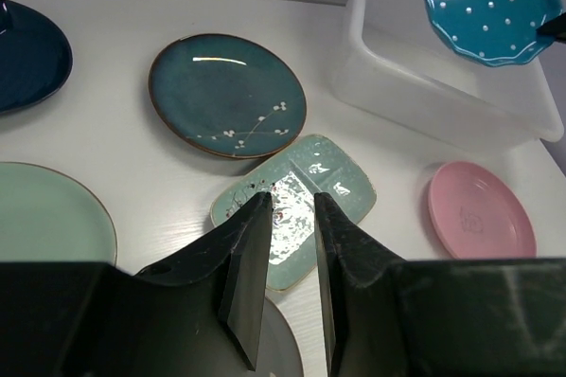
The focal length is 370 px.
Prompt: Is the gripper to the left of the pale green round plate near (53, 221) in the image? Yes or no?
Response: no

Prompt: Is the gripper to the left of the translucent white plastic bin near (396, 71) in the image? Yes or no?
Response: yes

Prompt: Along the tool's pointing axis, how far past the tip is the translucent white plastic bin near (396, 71) (mm)? Tell me briefly.
Response: 328 mm or so.

Prompt: With 40 mm more along my pointing direction, would I still be short of the pale green round plate near (53, 221)? Yes or no?
Response: yes

